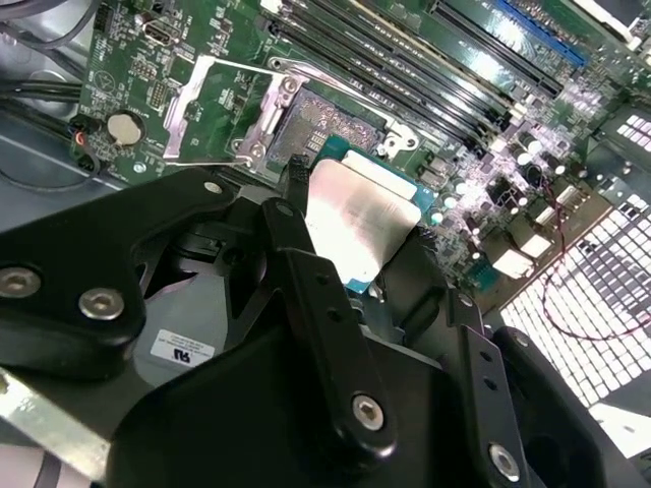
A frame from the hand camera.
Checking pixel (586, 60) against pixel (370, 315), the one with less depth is pixel (586, 60).
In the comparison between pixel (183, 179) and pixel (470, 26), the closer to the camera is pixel (183, 179).
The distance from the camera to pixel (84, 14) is twenty-three centimetres.
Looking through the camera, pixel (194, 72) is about eighteen centimetres away.
